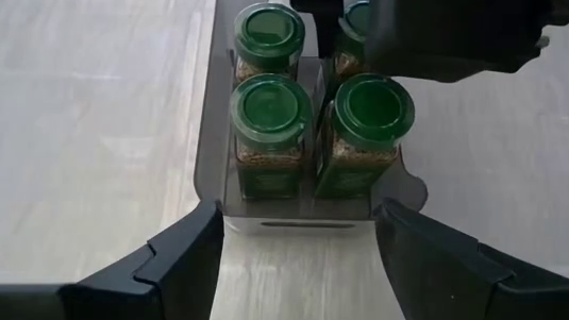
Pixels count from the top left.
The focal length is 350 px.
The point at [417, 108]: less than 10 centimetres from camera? No.
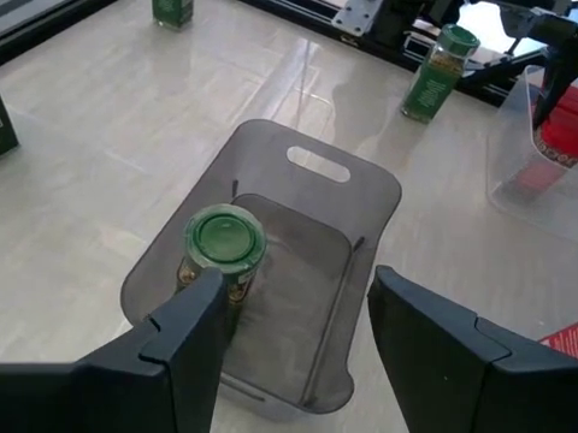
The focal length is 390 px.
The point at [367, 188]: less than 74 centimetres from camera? Yes.
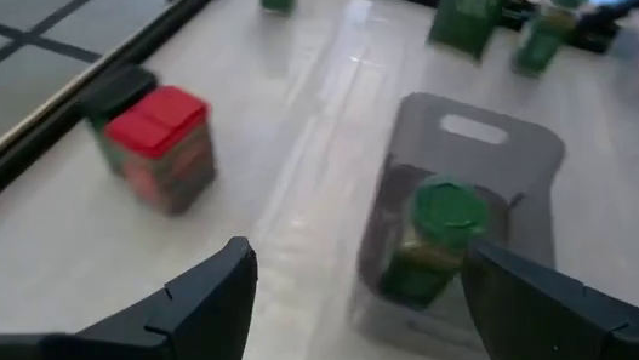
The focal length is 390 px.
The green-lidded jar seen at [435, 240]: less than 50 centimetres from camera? Yes.
